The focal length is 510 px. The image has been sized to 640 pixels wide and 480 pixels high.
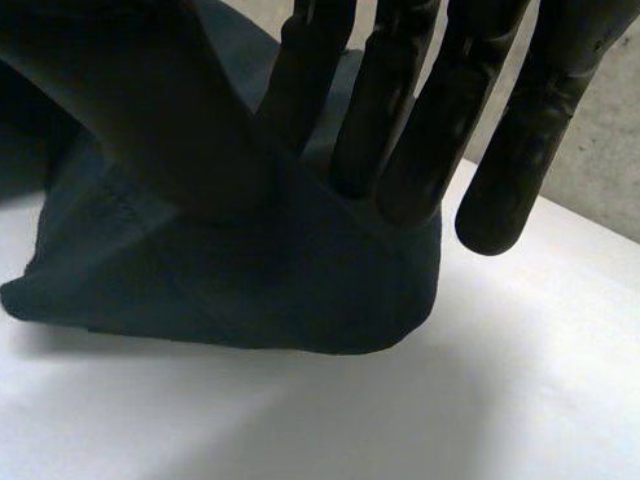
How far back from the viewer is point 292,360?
0.220 m

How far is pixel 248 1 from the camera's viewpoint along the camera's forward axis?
679 millimetres

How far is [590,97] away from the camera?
45.6cm

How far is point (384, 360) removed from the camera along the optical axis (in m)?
0.236

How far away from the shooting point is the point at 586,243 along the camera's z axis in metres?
0.414

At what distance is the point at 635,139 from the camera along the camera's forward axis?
0.439 meters

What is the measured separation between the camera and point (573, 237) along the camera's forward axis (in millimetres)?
421

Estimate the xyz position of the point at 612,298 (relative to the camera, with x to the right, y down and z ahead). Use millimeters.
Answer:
(203, 41, 348)

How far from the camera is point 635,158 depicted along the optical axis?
0.442 metres

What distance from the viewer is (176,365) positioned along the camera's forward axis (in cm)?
20.2
